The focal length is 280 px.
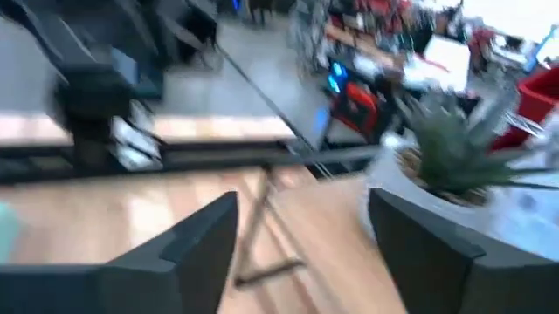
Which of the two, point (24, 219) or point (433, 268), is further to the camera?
point (24, 219)

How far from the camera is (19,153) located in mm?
357

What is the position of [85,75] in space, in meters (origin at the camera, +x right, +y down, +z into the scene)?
(-0.152, -0.064, 0.219)

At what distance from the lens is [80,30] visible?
0.21 metres

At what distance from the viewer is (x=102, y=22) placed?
20.8cm

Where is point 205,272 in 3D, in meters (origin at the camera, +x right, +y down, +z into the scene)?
(-0.020, 0.032, 0.078)

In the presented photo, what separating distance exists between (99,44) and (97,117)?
62mm

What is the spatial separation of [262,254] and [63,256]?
0.706 ft

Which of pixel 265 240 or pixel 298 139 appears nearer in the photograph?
pixel 265 240

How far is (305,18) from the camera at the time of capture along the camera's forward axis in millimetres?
2930

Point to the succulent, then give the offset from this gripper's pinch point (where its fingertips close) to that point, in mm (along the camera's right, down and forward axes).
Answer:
[454, 149], offset (103, -23, 72)

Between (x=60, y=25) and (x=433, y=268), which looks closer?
(x=433, y=268)

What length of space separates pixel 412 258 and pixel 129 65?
0.25 m

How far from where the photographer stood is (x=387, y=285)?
19.4 centimetres

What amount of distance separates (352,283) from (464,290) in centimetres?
14.1

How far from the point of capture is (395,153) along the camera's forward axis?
0.682 feet

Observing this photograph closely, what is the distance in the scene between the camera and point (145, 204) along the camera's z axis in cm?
36.9

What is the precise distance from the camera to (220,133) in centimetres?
53.5
